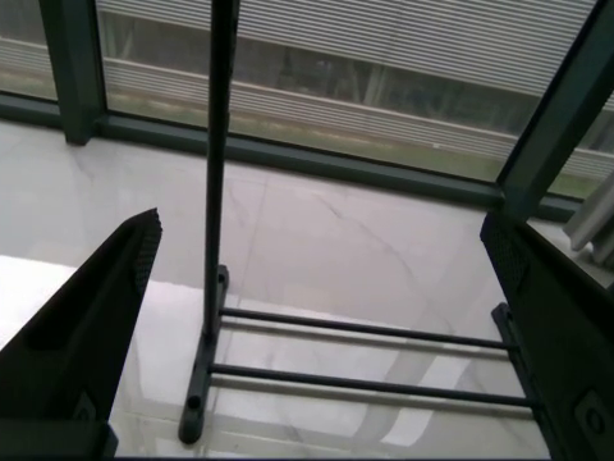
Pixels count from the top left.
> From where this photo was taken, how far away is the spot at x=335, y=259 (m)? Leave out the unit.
1.13
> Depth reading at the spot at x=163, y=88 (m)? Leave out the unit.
1.35
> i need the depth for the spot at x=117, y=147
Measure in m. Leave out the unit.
1.31
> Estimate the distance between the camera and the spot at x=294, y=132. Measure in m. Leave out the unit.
1.42
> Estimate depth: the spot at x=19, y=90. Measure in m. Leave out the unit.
1.34
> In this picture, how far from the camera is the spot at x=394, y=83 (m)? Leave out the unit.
1.32
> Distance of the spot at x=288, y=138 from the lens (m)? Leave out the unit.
1.44
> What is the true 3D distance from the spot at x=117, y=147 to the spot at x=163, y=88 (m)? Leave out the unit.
0.25
